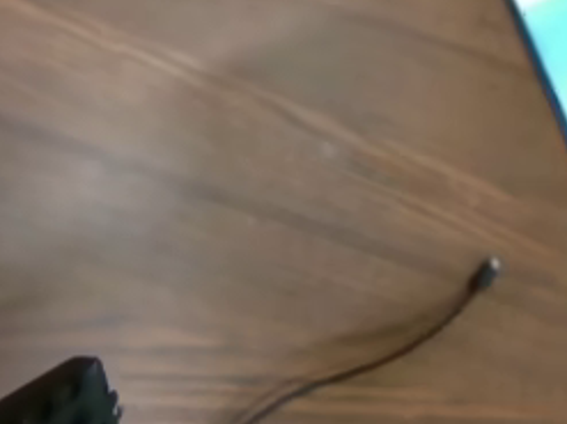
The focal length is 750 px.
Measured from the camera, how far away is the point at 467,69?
1.830 feet

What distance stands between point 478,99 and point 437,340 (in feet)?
0.609

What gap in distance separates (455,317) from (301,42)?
23.2cm

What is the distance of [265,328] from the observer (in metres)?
0.511

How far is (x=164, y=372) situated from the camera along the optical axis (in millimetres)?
492

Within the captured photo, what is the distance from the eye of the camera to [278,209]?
512 millimetres

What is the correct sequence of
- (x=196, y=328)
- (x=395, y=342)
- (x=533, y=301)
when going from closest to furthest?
(x=196, y=328) < (x=395, y=342) < (x=533, y=301)

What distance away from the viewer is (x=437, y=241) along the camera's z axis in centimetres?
55.1

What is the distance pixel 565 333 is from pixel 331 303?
20.7 cm

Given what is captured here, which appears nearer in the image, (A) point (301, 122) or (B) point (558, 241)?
(A) point (301, 122)

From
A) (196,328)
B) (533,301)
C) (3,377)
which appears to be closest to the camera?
(3,377)

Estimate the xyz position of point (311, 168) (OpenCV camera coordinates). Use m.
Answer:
(0.020, -0.030, 0.519)

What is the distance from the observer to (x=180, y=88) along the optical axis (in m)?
0.491

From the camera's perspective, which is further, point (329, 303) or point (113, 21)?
point (329, 303)

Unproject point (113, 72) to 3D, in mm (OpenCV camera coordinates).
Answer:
(-103, -87, 479)

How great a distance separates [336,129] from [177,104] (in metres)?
0.109

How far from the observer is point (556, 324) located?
1.924ft

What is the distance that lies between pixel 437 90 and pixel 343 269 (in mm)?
152

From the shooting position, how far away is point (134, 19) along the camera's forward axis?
0.482 m

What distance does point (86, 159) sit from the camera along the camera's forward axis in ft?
1.560

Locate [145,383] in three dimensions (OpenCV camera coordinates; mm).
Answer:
(-81, 104, 489)

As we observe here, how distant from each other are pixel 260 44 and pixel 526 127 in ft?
0.739

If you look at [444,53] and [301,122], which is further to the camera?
[444,53]
